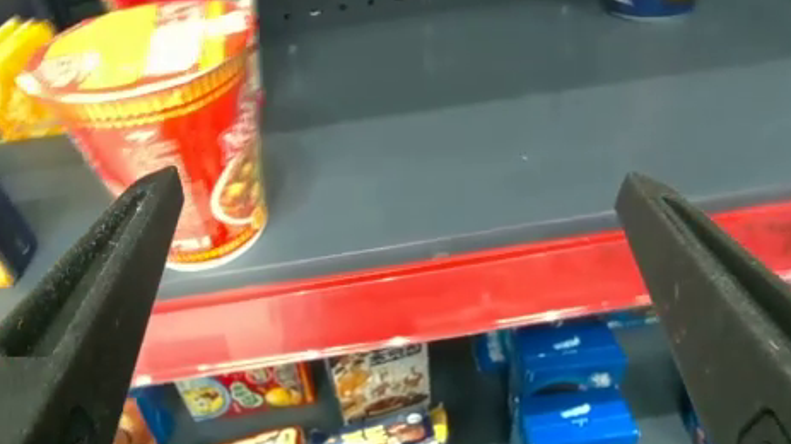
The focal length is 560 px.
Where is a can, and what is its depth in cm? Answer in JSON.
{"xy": [140, 79], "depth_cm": 21.0}
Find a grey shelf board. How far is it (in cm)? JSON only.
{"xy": [463, 120], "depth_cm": 34.2}
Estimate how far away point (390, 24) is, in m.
0.456
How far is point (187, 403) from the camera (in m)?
0.633
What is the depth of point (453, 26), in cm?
43.9
